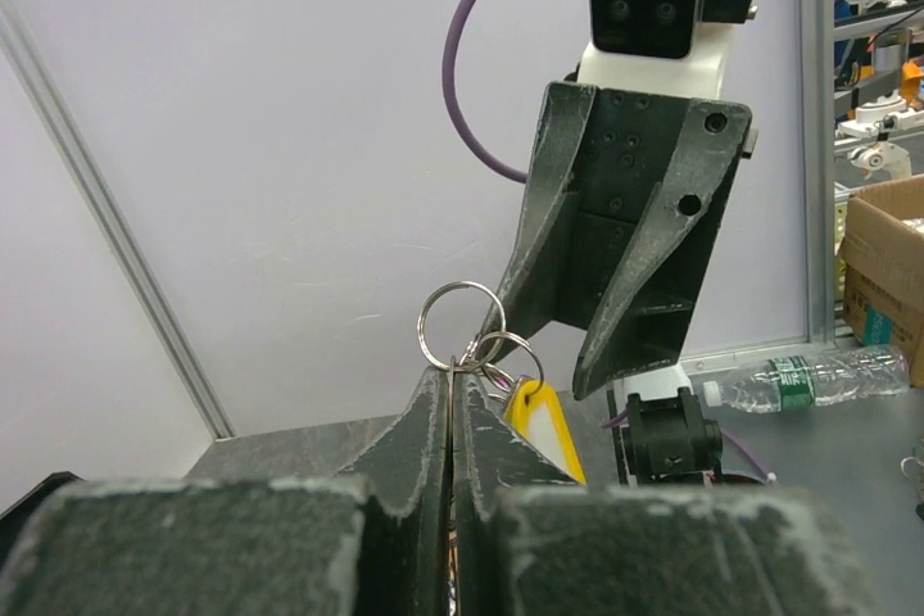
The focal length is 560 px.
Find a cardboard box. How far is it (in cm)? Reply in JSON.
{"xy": [920, 281], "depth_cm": 59.6}
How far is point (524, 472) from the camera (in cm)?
7.9
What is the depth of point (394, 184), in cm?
79.8
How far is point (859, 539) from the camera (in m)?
0.506
